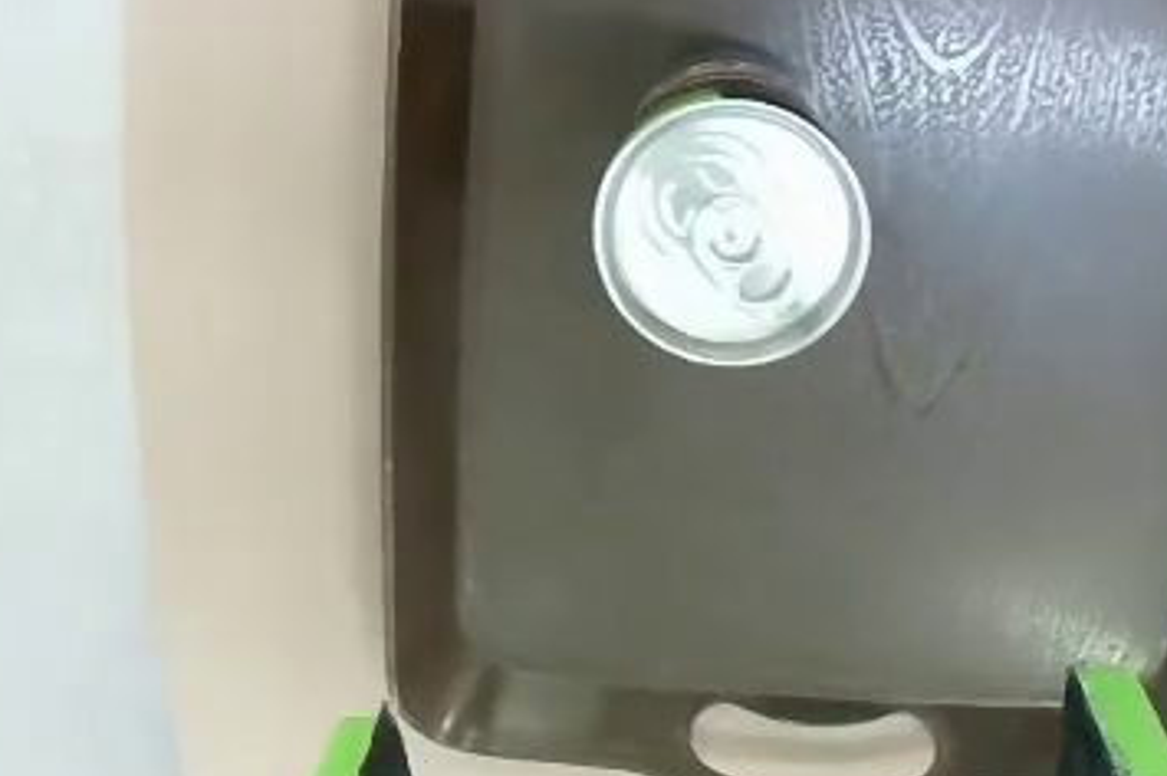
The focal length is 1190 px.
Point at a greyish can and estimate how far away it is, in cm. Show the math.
Position in the image: (728, 228)
Edges: (593, 230), (869, 230)
Size in pixels = 869 - 593 = 276 px
Physical size ≈ 5.3 cm
Depth = focal length · physical size / size in pixels = 1190 · 5.3 / 276 = 22.9 cm
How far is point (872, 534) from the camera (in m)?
0.378
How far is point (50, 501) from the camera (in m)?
1.089
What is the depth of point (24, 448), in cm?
106.9
